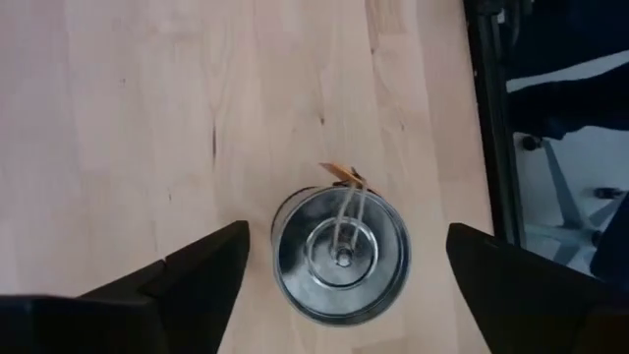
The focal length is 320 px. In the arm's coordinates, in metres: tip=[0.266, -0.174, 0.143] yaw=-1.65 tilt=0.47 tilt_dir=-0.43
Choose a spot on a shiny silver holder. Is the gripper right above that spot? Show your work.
Shiny silver holder: pixel (341, 257)
Going straight down, the gripper lands at: (316, 226)
Error right in the image ≈ 0.014 m
Error up in the image ≈ -0.017 m
Image right, in the arm's axes = (cos(yaw), sin(yaw)) = (cos(-1.65), sin(-1.65)) = (-0.079, -0.997)
Image up, in the arm's axes = (-sin(yaw), cos(yaw)) = (0.997, -0.079)
Move = error right × image right + error up × image up = 0.014 × (-0.079, -0.997) + (-0.017) × (0.997, -0.079) = (-0.018, -0.013) m
Target = tip + move = (0.266, -0.174) + (-0.018, -0.013) = (0.248, -0.187) m
Length of the move = √((-0.018)² + (-0.013)²) = 0.022 m
Lined up (within 0.02 m)? 0.022 ≥ 0.02, so no
